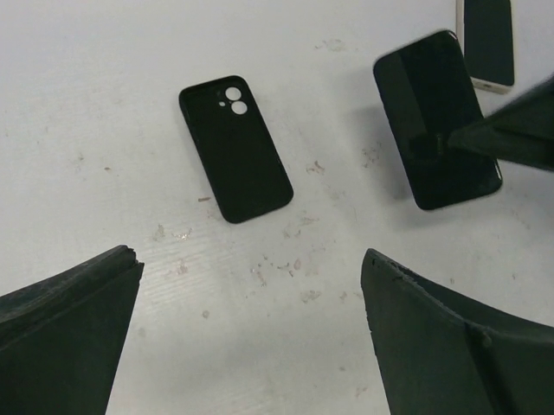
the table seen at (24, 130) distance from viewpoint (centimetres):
35
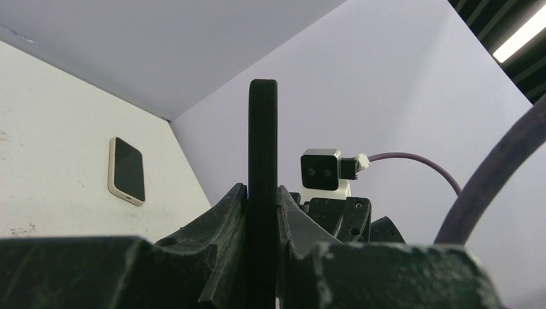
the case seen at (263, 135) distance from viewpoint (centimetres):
11
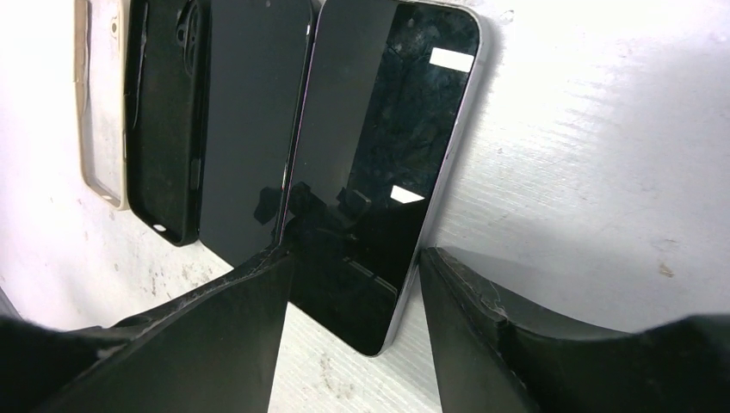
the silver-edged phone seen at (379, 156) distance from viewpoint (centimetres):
15
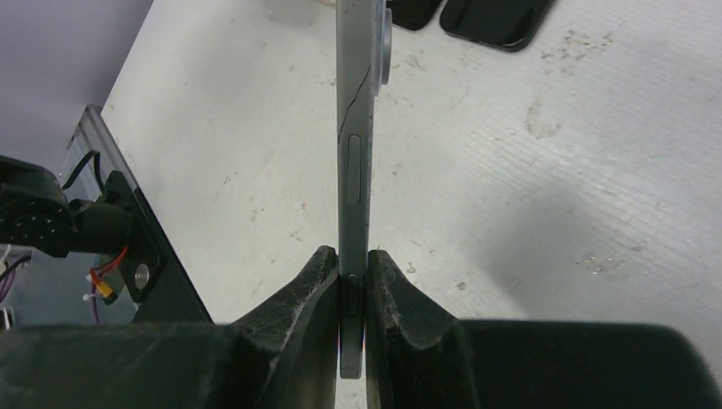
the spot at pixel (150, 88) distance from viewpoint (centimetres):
55
